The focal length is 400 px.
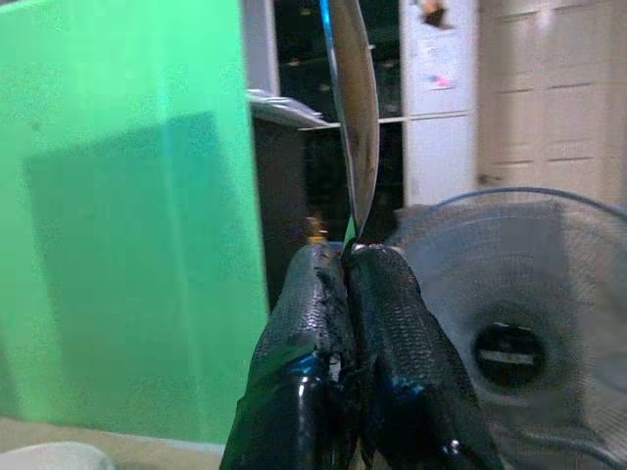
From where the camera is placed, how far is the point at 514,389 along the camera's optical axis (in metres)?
0.550

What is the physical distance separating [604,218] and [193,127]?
1.706 feet

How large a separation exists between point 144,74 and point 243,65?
101mm

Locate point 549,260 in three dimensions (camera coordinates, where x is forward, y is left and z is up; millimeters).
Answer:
(533, -321, -40)

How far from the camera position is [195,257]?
39.0 centimetres

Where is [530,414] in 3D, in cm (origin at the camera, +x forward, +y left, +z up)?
(55.8, -31.0, -25.9)

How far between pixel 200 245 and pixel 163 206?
55 mm

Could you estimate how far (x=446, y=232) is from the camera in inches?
23.23

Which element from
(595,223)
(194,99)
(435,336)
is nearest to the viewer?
(435,336)

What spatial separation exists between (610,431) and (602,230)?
272 millimetres

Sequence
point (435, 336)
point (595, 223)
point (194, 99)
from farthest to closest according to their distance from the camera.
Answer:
point (595, 223) → point (194, 99) → point (435, 336)

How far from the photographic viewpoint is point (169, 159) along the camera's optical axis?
1.255 feet

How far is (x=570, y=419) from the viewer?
54.3 centimetres

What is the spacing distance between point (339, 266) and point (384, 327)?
2.0 centimetres

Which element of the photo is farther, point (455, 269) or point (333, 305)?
point (455, 269)

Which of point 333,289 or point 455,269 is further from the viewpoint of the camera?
point 455,269

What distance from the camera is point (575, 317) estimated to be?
52.0cm

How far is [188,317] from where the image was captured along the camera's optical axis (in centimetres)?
40.6

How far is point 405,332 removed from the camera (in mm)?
62

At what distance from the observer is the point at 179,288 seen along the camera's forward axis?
1.319ft

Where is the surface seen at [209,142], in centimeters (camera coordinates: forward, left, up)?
(36.8, 9.5, 8.3)

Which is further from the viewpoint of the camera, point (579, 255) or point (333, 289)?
point (579, 255)

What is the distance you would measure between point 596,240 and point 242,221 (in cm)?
46.2
